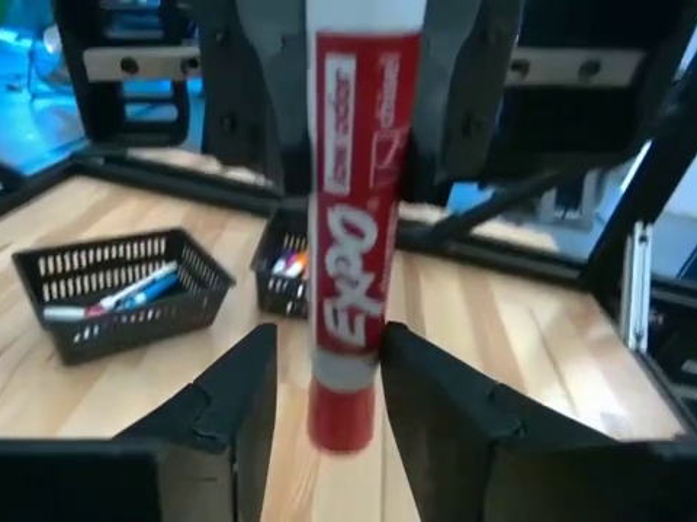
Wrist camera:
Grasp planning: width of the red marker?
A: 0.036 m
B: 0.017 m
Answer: B
